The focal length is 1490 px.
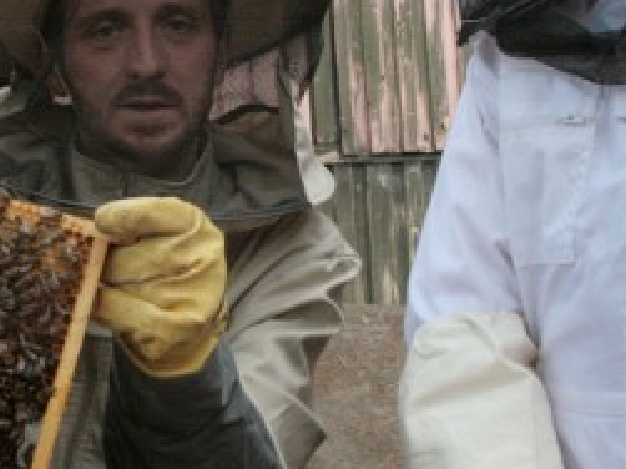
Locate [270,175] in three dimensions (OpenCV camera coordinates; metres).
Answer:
(-0.08, -0.11, 2.77)

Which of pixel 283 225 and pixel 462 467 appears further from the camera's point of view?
pixel 283 225

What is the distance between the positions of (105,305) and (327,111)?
5.84m

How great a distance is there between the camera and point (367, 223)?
792cm

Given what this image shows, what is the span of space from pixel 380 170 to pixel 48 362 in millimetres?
6028

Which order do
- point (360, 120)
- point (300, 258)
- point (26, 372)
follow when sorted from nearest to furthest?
point (26, 372) < point (300, 258) < point (360, 120)

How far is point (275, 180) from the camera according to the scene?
276cm

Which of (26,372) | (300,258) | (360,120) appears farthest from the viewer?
(360,120)

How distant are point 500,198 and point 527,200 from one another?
7 centimetres

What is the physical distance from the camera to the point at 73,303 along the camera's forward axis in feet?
6.71

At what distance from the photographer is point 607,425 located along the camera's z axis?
211cm

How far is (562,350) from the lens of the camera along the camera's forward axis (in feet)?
7.13

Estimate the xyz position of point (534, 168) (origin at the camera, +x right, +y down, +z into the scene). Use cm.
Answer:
(33, -10, 225)

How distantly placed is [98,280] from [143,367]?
21 cm

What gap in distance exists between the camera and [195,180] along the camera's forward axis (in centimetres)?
275

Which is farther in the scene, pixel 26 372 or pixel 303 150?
pixel 303 150

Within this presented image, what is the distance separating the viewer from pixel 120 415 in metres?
2.32

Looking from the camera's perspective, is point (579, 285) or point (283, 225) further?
point (283, 225)

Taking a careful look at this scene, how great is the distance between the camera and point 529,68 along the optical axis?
2.31 m

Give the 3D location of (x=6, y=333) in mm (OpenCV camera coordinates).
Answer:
(-414, 133, 1995)

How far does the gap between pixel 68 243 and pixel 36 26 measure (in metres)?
1.07

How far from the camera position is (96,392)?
2572 millimetres

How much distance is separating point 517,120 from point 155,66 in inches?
31.3
